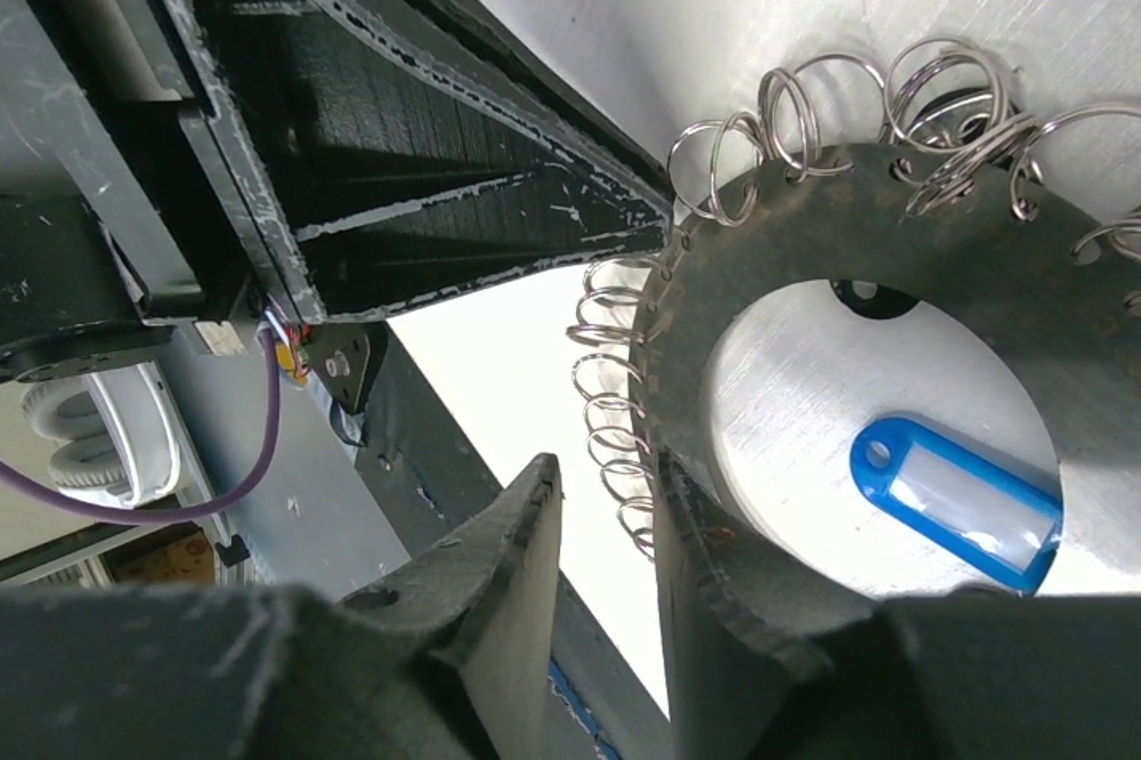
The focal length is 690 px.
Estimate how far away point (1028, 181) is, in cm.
11.0
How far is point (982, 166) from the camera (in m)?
0.114
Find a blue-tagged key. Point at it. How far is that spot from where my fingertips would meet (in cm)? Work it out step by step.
Where the fingertips would meet: pixel (598, 459), depth ≈ 14.9 cm
Blue-tagged key: pixel (927, 481), depth ≈ 13.5 cm
Ahead = object depth - fingertip depth = 13.5 - 14.9 = -1.4 cm
Right of the fingertips ≈ 6.6 cm
Down from the fingertips ≈ 0.3 cm
Total distance = √(ahead² + right² + down²) = √((-1.4)² + 6.6² + 0.3²) = 6.8 cm
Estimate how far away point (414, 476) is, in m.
0.337
